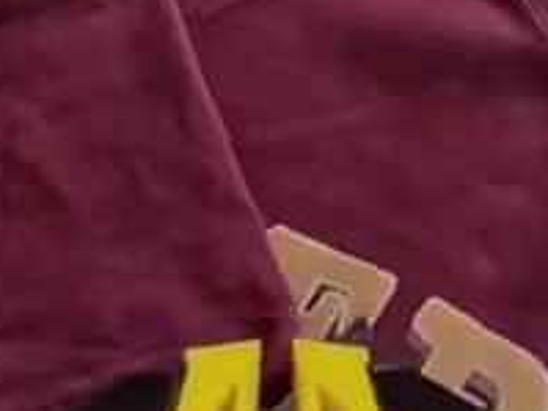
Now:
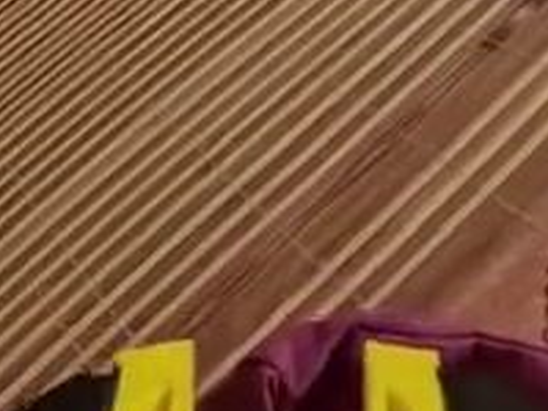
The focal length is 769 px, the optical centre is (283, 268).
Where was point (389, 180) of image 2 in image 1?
out of view
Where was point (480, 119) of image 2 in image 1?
out of view
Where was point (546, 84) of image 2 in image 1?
out of view
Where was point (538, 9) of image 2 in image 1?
out of view
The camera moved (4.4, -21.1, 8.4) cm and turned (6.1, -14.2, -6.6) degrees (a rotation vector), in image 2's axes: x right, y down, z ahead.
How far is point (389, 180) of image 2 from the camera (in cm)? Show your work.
In image 1: out of view, so can't triangulate
Depth by eye ≈ 35.4 cm
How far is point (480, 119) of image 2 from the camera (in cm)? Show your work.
In image 1: out of view, so can't triangulate
Depth by eye ≈ 35.5 cm
